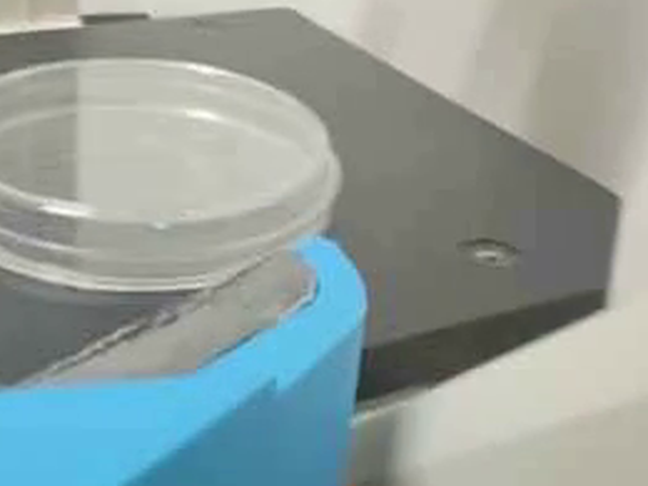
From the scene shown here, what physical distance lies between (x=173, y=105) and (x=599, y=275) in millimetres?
108

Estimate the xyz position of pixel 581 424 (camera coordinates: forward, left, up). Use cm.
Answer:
(13.9, -3.0, -2.1)

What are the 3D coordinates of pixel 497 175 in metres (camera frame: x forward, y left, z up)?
(0.276, -0.043, 0.017)

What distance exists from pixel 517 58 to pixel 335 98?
0.18m

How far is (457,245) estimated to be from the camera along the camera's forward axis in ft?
0.79

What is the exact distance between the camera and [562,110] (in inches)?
18.12

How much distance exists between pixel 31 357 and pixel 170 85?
10.4cm

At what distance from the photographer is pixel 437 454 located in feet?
0.53

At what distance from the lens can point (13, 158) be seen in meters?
0.24

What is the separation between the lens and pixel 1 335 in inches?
7.63

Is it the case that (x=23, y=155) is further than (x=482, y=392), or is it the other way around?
(x=23, y=155)

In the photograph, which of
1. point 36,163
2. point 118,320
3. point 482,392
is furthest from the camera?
point 36,163

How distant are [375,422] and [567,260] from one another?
7.6 centimetres

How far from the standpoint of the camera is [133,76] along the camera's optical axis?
0.28 meters

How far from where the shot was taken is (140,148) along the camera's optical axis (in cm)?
25.1

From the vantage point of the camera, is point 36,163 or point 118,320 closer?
point 118,320

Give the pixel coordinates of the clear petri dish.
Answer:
(130, 170)

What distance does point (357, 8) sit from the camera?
0.56 metres
